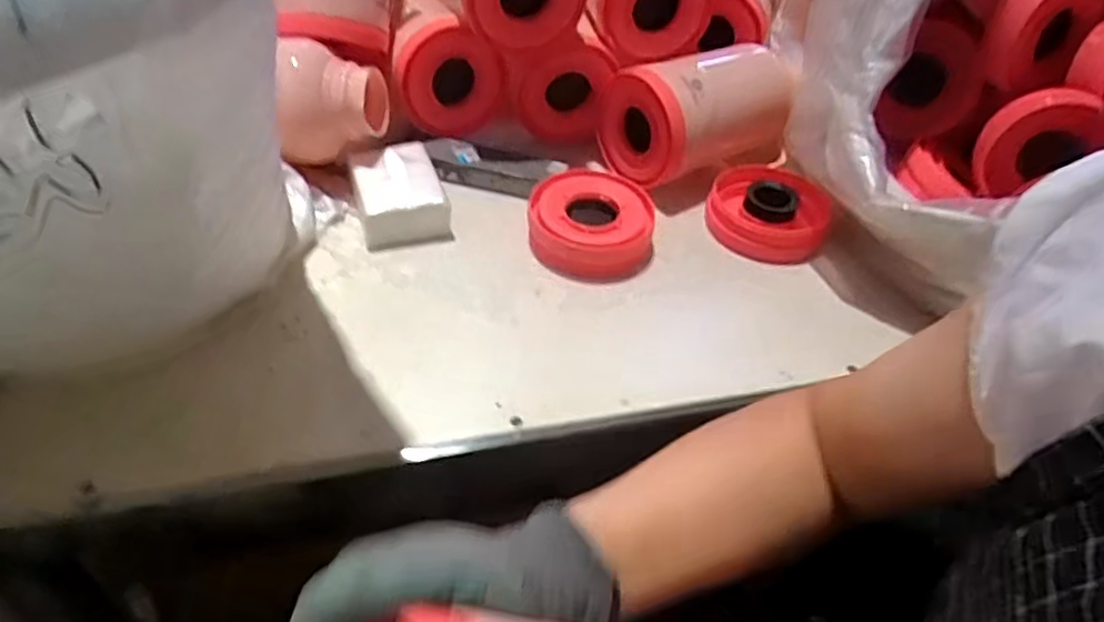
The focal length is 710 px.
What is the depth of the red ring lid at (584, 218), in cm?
79.5
